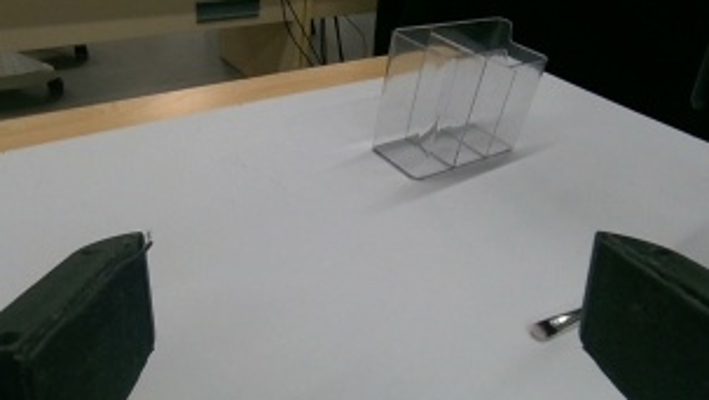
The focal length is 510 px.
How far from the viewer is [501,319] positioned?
0.30 meters

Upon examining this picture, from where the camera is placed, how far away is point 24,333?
57 mm

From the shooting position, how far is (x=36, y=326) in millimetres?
58

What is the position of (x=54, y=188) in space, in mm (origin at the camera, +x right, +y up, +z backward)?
(-207, 8, -333)

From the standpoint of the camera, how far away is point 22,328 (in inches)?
2.25

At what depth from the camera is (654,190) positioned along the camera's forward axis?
450 mm

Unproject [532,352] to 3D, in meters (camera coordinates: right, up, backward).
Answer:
(0.096, -0.083, -0.279)

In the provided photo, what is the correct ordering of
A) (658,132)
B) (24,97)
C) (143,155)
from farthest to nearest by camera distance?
(24,97), (658,132), (143,155)

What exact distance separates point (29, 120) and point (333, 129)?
0.913 feet

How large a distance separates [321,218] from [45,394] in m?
0.29

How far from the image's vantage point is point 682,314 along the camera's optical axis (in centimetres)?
7.6

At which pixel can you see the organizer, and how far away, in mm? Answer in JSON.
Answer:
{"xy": [455, 97], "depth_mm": 379}

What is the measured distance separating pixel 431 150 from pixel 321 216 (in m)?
0.10

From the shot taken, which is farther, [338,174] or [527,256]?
[338,174]

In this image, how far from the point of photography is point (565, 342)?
0.29m

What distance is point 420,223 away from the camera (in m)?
0.36

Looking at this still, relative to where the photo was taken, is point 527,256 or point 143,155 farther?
point 143,155

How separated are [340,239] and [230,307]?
92mm
